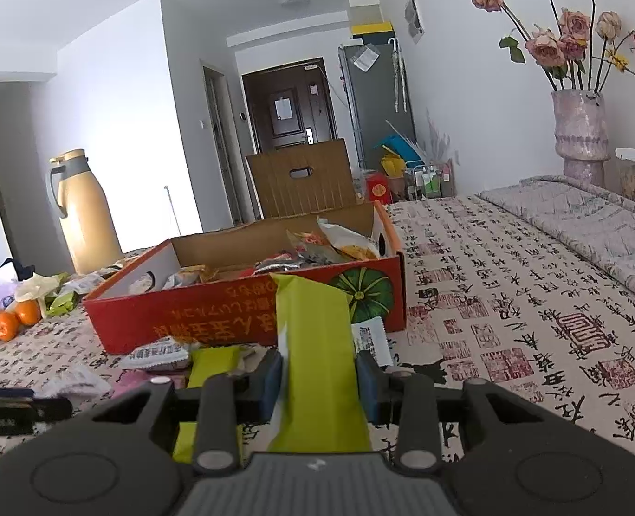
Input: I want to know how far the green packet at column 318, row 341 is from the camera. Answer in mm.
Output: 129
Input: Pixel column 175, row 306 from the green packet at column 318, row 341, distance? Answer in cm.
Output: 20.6
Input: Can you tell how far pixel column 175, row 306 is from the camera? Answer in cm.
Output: 29.0
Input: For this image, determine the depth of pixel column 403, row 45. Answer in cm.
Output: 250.2
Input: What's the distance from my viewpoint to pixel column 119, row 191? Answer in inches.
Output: 110.9
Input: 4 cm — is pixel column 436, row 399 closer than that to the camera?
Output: no
